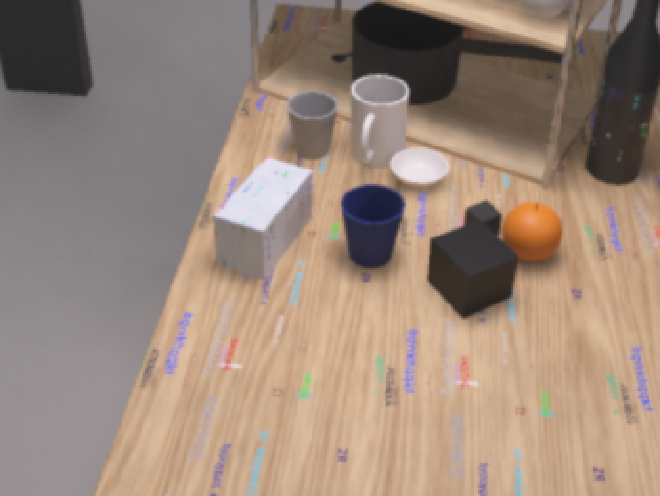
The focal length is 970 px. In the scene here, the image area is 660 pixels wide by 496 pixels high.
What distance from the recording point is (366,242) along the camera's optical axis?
1.149 m

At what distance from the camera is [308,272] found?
1179 millimetres

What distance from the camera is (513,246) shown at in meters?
1.167

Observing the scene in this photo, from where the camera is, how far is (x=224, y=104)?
2.940m

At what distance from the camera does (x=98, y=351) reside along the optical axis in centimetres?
220.5

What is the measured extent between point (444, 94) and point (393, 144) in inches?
7.40

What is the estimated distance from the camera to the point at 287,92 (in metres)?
1.461

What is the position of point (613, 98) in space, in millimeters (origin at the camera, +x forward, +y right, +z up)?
(1231, 370, 193)

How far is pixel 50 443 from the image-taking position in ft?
6.653

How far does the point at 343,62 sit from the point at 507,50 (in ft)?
0.948

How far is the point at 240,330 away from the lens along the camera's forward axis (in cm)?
111.0

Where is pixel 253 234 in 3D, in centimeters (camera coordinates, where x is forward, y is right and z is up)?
(112.9, -8.6, 1.7)

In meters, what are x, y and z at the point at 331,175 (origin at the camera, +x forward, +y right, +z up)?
(1.323, 0.002, 0.099)

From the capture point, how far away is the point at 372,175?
1324 mm
